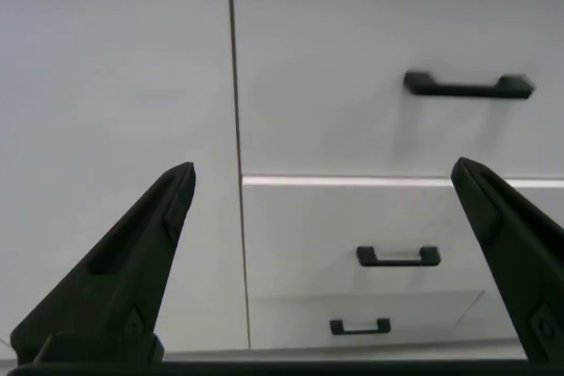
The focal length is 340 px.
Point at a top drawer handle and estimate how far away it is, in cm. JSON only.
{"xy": [468, 90], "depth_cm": 28.4}
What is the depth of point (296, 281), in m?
0.463
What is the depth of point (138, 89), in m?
0.269
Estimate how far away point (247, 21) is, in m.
0.246
